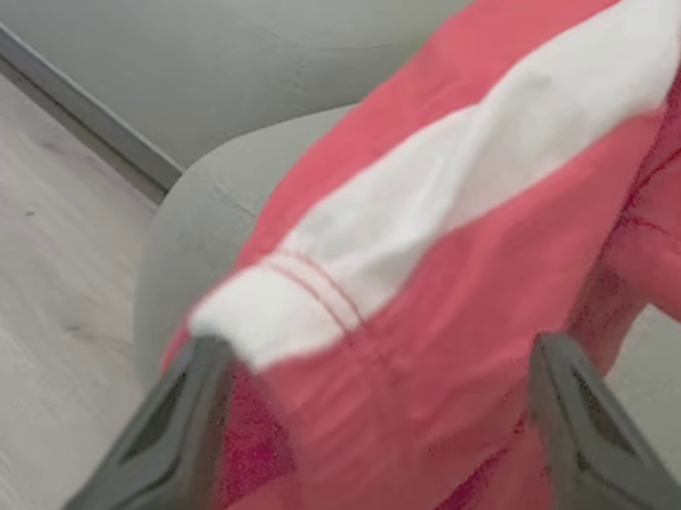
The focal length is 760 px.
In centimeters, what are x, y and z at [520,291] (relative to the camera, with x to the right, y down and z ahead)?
(2.8, 0.6, 11.7)

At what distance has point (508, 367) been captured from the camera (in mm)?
116

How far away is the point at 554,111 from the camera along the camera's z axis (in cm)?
12.2

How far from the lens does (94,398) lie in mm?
813

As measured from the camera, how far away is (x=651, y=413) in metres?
0.419

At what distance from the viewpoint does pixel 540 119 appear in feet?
0.399

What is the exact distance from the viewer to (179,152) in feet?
3.285

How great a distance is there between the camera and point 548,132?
4.77 inches

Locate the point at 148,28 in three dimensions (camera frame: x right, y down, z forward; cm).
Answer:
(-24.6, -29.3, 99.6)

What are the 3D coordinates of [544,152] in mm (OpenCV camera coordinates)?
(33, -17, 120)

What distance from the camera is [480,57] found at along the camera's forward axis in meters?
0.135

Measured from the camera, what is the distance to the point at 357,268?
0.364 feet

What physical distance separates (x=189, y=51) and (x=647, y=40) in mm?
879
